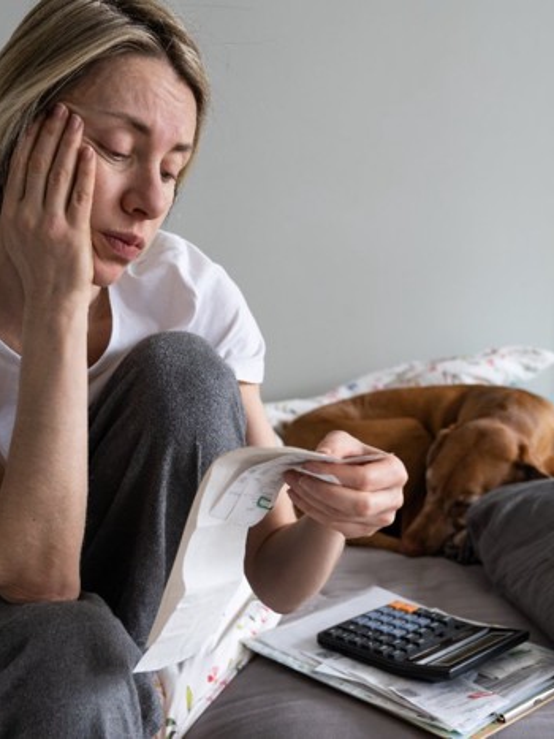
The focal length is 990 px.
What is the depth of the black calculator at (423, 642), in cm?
115.0
